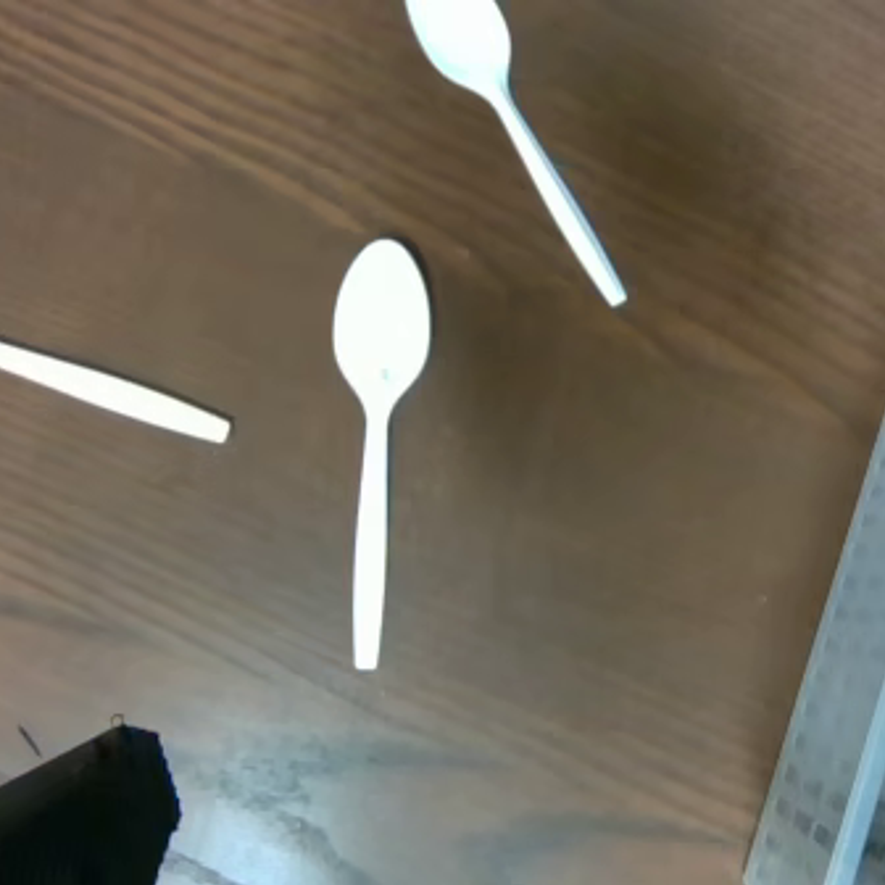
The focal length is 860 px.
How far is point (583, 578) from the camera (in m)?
0.35
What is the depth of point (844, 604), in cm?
34.8
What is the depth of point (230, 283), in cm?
34.3
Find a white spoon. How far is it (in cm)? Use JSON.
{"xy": [380, 301], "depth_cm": 34.5}
